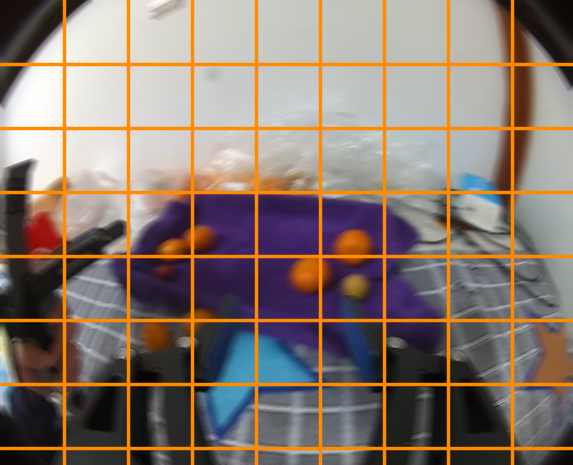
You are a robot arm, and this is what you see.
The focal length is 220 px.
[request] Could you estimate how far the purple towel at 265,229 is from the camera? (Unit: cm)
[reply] Somewhere near 33.1 cm.
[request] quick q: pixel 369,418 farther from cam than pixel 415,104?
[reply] Nope.
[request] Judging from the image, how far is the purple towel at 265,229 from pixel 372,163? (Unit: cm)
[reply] 22.5 cm
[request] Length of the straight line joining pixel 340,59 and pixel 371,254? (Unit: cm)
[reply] Looks like 36.6 cm.
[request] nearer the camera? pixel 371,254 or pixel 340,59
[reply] Pixel 371,254 is the nearer one.
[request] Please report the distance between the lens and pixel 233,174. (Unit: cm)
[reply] 40.7 cm or so.
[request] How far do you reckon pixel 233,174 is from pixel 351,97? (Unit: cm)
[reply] They're about 28.0 cm apart.
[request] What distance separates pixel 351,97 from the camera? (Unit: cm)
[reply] It's 35.3 cm away.
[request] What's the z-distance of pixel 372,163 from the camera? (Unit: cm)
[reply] About 36.0 cm from the camera.
